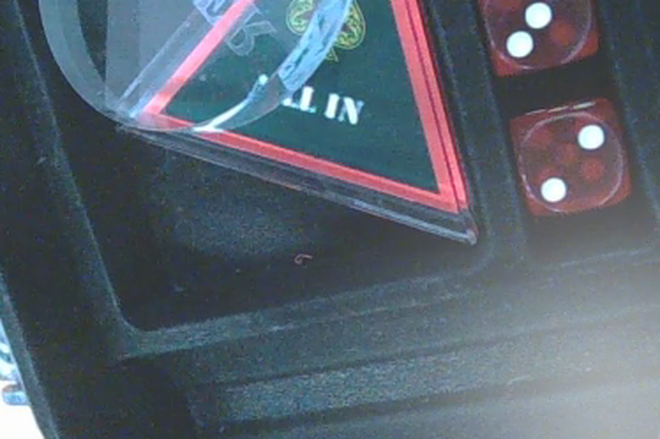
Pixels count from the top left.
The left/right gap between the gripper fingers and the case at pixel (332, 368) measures 2 millimeters right.
